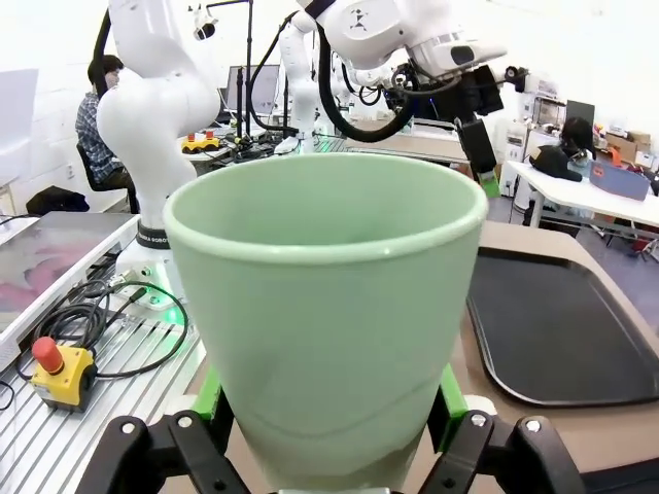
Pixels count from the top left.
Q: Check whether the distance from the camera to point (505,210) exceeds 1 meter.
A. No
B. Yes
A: B.
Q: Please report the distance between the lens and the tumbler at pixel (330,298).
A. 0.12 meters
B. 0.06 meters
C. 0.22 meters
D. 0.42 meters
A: B.
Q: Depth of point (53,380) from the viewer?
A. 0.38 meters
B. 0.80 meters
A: A.
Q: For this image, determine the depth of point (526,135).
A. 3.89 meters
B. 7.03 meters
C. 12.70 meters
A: A.
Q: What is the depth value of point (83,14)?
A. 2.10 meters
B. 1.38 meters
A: A.
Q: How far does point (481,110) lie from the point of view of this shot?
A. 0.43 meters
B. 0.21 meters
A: A.
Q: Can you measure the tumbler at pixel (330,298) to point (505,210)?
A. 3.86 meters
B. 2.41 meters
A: A.
